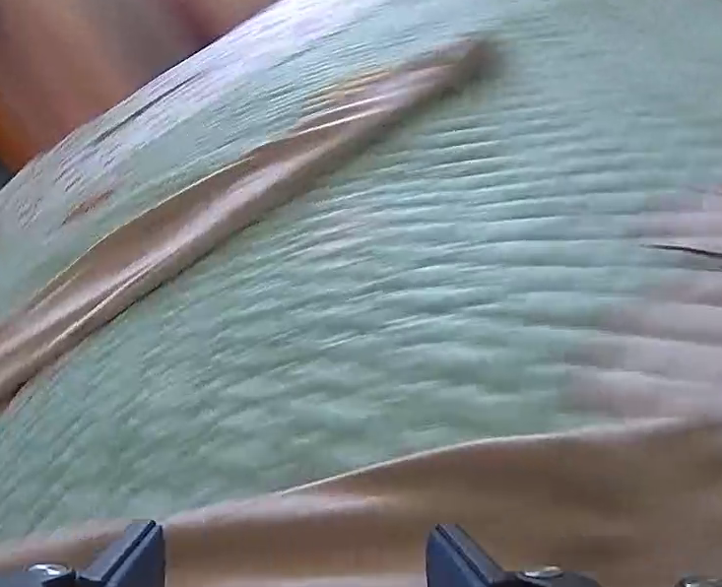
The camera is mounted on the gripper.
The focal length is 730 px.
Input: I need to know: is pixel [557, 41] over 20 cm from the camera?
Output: Yes.
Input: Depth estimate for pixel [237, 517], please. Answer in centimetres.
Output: ~20.7 cm.
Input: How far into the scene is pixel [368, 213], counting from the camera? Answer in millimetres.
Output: ~348 mm.
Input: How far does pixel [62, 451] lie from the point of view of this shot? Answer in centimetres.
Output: ~31.6 cm.
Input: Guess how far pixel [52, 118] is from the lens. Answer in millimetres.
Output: ~2298 mm.
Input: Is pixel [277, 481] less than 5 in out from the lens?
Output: No.
